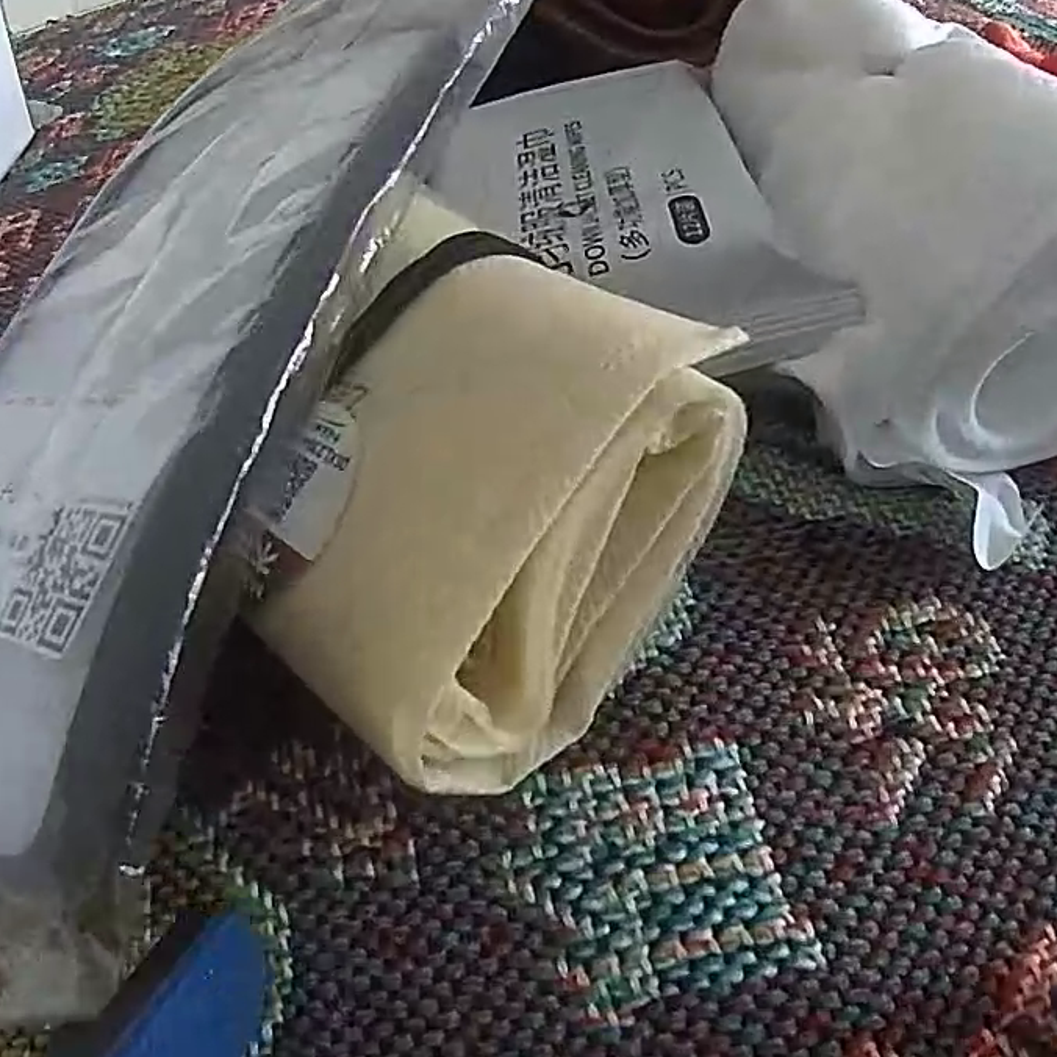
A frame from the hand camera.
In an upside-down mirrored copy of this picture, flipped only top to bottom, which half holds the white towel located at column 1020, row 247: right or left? Right
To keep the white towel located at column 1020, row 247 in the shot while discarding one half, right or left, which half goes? Left
